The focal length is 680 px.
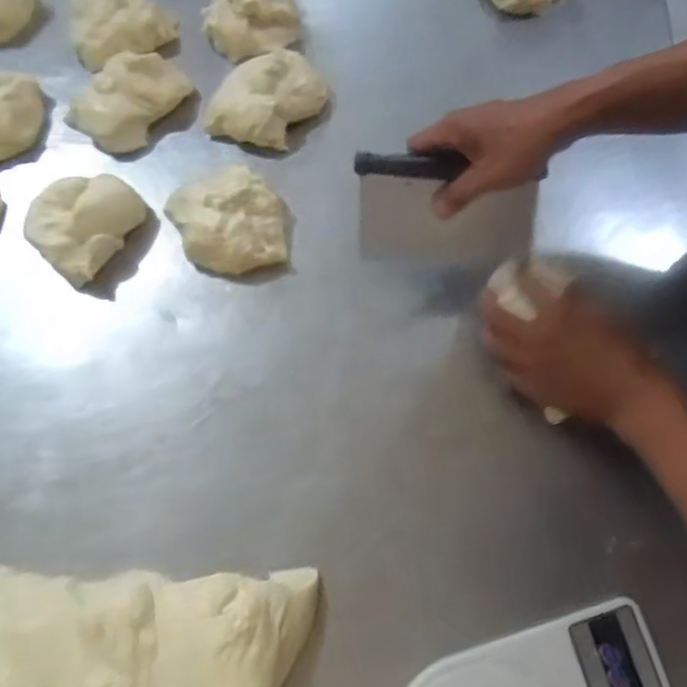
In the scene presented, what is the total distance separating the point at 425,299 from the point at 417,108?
239mm

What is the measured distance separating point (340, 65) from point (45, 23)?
35.3cm

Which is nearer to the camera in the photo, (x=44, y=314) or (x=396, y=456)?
(x=396, y=456)

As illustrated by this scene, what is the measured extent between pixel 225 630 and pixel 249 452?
139 millimetres

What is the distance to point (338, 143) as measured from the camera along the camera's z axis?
0.715 m

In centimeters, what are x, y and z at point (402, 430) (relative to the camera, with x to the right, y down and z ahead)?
(5.3, 7.3, 60.3)

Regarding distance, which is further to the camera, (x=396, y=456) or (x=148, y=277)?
(x=148, y=277)

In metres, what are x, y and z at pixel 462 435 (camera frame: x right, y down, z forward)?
(0.104, 0.077, 0.595)

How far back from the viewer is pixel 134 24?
73.7cm

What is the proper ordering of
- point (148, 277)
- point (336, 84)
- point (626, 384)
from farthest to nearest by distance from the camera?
point (336, 84) → point (148, 277) → point (626, 384)

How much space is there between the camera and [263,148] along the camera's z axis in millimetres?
708

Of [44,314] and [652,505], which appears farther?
[44,314]

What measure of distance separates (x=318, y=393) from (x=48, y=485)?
0.769ft

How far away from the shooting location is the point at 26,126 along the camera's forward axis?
71.8 cm

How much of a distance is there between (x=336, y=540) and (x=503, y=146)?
13.40 inches

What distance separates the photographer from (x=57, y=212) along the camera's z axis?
64.6cm

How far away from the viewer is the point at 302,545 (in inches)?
22.71

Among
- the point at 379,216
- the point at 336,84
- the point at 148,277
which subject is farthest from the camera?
the point at 336,84

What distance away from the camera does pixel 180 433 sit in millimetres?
618

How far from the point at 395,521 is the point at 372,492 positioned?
0.030 meters

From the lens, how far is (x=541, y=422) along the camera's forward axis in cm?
58.8

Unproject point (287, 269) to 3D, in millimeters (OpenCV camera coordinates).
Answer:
(-53, -73, 662)

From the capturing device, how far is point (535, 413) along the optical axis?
0.590m
